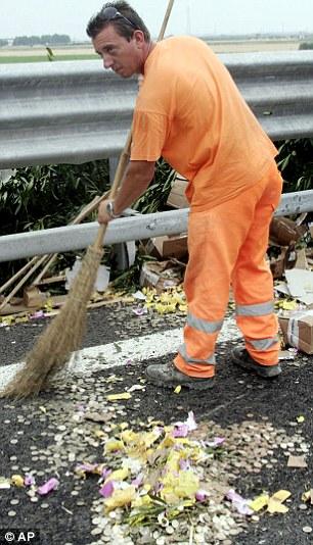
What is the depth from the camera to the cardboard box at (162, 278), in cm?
852.7
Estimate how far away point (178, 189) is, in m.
8.99
